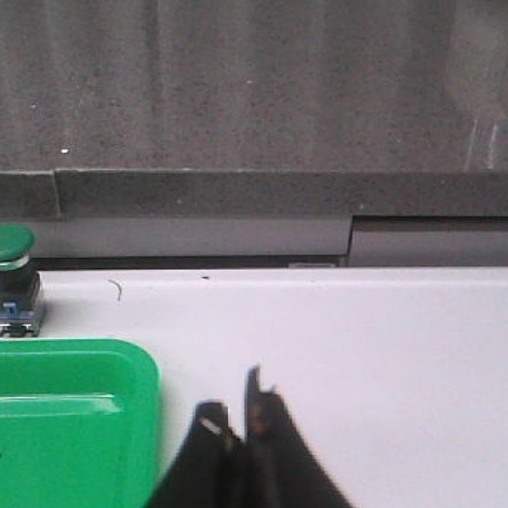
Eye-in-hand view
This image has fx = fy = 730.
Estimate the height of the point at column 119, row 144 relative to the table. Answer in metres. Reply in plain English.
The point at column 119, row 144 is 0.09 m above the table.
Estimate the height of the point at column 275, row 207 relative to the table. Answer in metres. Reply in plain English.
Measured up from the table, the point at column 275, row 207 is at 0.06 m.
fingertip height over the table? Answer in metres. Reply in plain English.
The fingertips are 0.26 m off the table.
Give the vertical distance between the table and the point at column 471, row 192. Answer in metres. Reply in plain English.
The point at column 471, row 192 is 0.07 m above the table.
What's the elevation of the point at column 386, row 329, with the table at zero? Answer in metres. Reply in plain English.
Measured up from the table, the point at column 386, row 329 is at 0.00 m.
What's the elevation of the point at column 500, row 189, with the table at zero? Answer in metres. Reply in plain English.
The point at column 500, row 189 is 0.08 m above the table.
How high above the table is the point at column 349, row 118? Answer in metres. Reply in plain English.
Relative to the table, the height of the point at column 349, row 118 is 0.09 m.
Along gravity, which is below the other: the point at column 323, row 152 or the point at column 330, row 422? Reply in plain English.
The one that's lower is the point at column 330, row 422.
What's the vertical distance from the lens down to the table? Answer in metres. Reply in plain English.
The camera is 0.36 m above the table.
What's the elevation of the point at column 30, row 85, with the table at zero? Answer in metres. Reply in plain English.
The point at column 30, row 85 is 0.09 m above the table.
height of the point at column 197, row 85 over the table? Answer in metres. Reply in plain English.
Measured up from the table, the point at column 197, row 85 is at 0.09 m.
